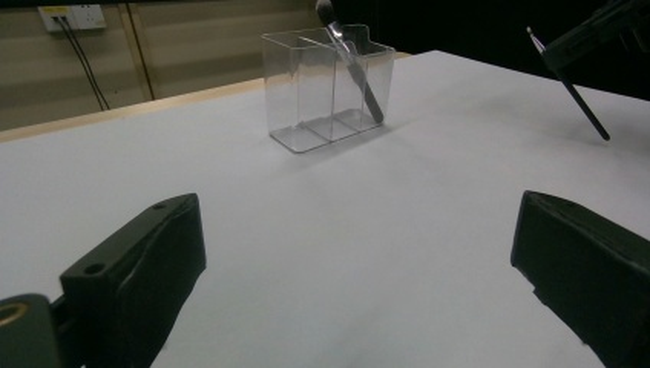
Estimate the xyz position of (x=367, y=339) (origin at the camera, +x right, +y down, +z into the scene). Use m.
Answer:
(0.022, 0.082, 0.175)

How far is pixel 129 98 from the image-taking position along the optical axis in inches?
53.63

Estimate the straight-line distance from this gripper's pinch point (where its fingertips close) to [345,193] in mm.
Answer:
165

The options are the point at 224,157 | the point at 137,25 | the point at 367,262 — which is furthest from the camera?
the point at 137,25

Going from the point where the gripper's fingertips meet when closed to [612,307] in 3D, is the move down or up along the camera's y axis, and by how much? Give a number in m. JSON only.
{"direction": "down", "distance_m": 0.017}

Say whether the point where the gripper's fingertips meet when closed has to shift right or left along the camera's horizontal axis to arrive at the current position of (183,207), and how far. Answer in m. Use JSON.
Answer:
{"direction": "left", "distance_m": 0.042}

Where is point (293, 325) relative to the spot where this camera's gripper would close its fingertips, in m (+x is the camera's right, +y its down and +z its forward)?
(-0.027, 0.069, 0.067)

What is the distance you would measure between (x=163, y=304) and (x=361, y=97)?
0.305 meters

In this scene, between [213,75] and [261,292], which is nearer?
[261,292]

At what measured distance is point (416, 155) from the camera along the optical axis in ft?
1.099

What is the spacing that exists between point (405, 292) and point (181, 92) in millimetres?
1539

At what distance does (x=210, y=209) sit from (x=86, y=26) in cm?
130.2

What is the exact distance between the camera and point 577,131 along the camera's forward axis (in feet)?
1.295

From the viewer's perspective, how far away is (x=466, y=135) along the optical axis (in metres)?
0.375

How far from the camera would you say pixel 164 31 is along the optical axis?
1335 mm

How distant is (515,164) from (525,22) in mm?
859

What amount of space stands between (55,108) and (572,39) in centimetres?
151.2

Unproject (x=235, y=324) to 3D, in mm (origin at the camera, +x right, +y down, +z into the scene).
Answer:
(-49, 76, 180)

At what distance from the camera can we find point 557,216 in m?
0.077

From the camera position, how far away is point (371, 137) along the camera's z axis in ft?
1.198

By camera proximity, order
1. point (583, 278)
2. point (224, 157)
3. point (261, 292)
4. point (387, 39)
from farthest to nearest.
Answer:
point (387, 39) > point (224, 157) > point (261, 292) > point (583, 278)

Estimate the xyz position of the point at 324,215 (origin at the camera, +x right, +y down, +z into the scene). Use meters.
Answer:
(-0.001, 0.024, 0.256)

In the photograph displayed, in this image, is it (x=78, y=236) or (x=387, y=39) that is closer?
(x=78, y=236)

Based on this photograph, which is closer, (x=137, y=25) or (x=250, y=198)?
(x=250, y=198)

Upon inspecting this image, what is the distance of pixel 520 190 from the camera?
290 millimetres

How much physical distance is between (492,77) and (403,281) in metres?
0.483

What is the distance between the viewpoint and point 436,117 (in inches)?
16.30
